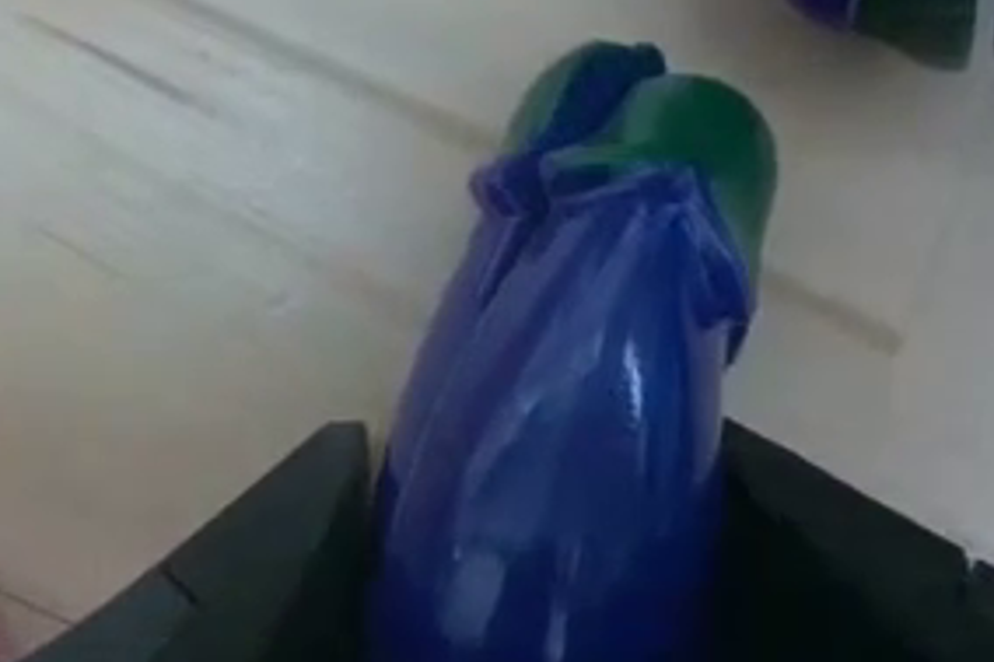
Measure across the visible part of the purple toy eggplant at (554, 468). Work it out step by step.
True span ≈ 2.6 cm
Edges: (386, 453), (717, 484)
Span in pixels = √((717 − 386)² + (484 − 453)²) = 332 px
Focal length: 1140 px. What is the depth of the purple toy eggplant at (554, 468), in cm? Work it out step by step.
Depth = focal length × true span ÷ span in pixels = 1140 × 2.6 ÷ 332 = 8.9 cm
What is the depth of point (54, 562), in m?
0.11
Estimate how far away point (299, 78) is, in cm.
11.8
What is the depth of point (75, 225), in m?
0.12
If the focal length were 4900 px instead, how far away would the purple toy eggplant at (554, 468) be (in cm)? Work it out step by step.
Depth = focal length × true span ÷ span in pixels = 4900 × 2.6 ÷ 332 = 38.4 cm
